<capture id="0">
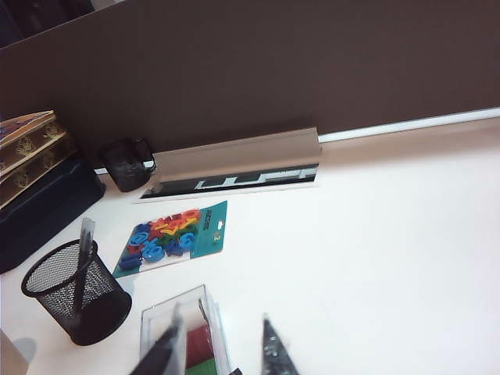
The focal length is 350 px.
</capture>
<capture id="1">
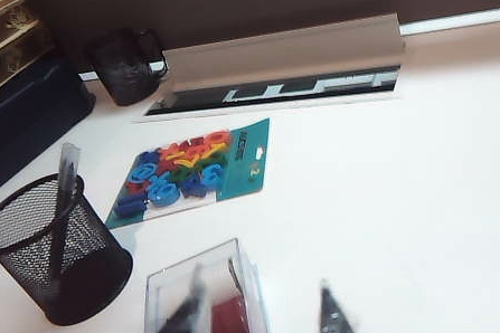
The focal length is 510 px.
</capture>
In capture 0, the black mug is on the left.
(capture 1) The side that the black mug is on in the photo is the left.
